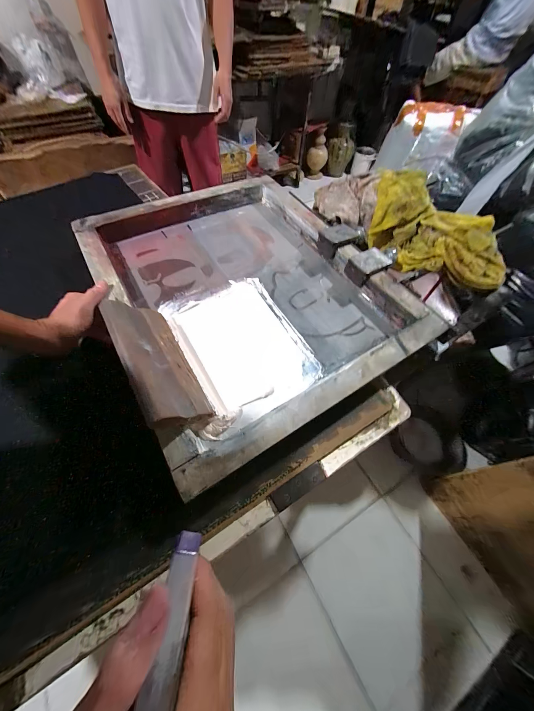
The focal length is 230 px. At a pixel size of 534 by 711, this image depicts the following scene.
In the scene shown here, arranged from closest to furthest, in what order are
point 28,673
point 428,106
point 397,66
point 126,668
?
point 126,668, point 28,673, point 428,106, point 397,66

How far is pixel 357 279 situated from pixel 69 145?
1681 mm

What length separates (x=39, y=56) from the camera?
1189mm

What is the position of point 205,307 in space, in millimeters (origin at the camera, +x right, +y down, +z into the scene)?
(-117, -92, 448)

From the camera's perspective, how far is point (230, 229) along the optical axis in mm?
575

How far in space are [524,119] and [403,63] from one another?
65.07 inches

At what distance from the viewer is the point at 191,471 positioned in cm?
27.3

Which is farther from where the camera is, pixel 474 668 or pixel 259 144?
pixel 259 144

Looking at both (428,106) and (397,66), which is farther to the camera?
(397,66)

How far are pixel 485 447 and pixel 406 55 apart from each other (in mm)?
2447

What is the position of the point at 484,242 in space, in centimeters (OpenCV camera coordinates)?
(42.4, -22.1, 45.6)

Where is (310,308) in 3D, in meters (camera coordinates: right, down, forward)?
(0.086, -0.093, 0.460)

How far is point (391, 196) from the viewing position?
499 millimetres

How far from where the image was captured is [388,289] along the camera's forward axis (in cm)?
44.9

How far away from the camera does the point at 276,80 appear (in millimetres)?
1521

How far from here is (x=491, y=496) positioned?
726 millimetres

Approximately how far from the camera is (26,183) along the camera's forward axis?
1127mm

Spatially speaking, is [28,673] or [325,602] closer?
[28,673]

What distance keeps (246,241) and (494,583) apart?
49.82 inches

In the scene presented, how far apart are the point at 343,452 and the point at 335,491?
2.442ft

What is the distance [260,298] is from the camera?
18.38 inches

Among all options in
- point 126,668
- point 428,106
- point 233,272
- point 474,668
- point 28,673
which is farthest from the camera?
point 428,106

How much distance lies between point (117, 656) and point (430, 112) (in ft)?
6.926
